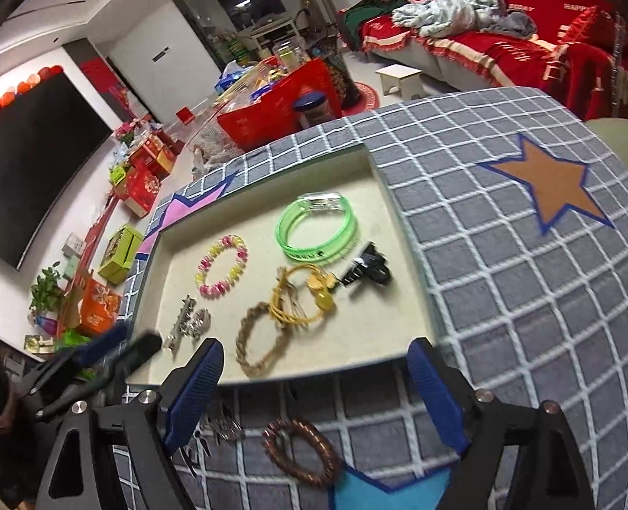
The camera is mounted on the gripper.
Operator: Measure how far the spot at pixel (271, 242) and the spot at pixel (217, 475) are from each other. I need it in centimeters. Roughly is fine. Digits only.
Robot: 23
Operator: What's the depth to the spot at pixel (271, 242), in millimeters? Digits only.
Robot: 267
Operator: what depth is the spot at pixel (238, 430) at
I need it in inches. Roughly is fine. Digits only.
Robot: 7
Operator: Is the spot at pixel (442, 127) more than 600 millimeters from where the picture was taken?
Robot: No
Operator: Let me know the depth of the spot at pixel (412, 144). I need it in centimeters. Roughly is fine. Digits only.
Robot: 28
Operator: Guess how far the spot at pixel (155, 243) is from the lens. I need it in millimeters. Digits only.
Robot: 316
